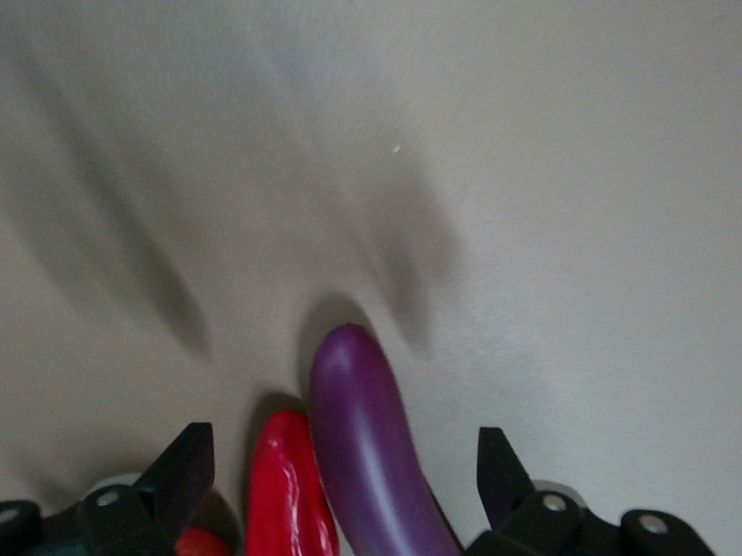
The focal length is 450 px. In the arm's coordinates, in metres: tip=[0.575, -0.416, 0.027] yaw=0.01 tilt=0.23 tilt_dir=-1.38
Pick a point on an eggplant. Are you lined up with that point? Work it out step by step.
Eggplant: pixel (369, 452)
Where the gripper would land: (346, 452)
Gap right in the image ≈ 0.008 m
Gap up in the image ≈ 0.003 m
Image right, in the arm's axes = (cos(yaw), sin(yaw)) = (cos(0.01), sin(0.01)) = (1.000, 0.010)
Image up, in the arm's axes = (-sin(yaw), cos(yaw)) = (-0.010, 1.000)
Move = gap right * image right + gap up * image up = 0.008 * (1.000, 0.010) + 0.003 * (-0.010, 1.000) = (0.008, 0.003) m
Goal = tip + move = (0.575, -0.416) + (0.008, 0.003) = (0.583, -0.413) m
Length of the move = sqrt(0.008^2 + 0.003^2) = 0.009 m
Lined up (within 0.02 m)? 0.009 < 0.02, so yes
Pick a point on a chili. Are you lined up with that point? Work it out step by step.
Chili: pixel (289, 487)
Where the gripper would land: (346, 452)
Gap right in the image ≈ -0.023 m
Gap up in the image ≈ -0.019 m
Image right, in the arm's axes = (cos(yaw), sin(yaw)) = (cos(0.01), sin(0.01)) = (1.000, 0.010)
Image up, in the arm's axes = (-sin(yaw), cos(yaw)) = (-0.010, 1.000)
Move = gap right * image right + gap up * image up = -0.023 * (1.000, 0.010) + (-0.019) * (-0.010, 1.000) = (-0.023, -0.019) m
Goal = tip + move = (0.575, -0.416) + (-0.023, -0.019) = (0.552, -0.435) m
Length of the move = sqrt((-0.023)^2 + (-0.019)^2) = 0.030 m
Lined up (within 0.02 m)? 0.030 >= 0.02, so no
